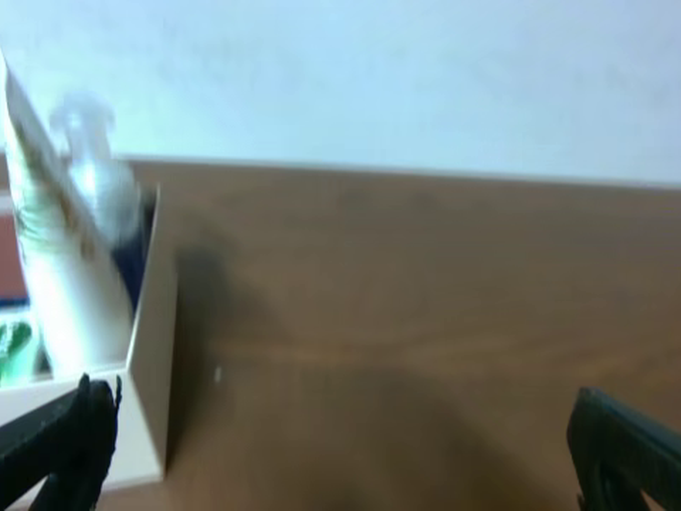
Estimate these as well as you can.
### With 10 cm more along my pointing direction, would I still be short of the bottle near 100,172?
Yes.

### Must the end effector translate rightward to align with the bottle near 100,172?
No.

